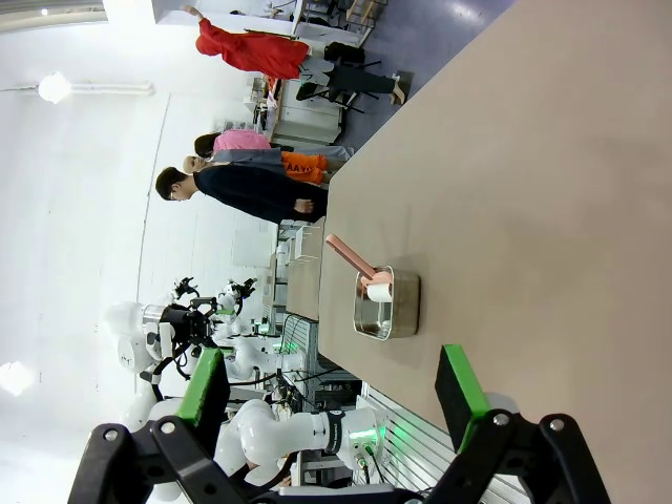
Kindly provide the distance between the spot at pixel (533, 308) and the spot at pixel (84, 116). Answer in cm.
602.4 cm
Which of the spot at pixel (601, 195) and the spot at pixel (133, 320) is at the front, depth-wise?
The spot at pixel (601, 195)
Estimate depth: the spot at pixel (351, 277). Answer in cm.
99.1 cm
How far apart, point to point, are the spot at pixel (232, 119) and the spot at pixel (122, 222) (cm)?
213.8 cm
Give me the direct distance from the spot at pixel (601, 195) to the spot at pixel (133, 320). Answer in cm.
92.4 cm
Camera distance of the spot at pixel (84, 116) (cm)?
443.9 cm
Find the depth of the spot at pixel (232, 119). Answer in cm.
515.8 cm
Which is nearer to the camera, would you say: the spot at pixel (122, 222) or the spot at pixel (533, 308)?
The spot at pixel (533, 308)
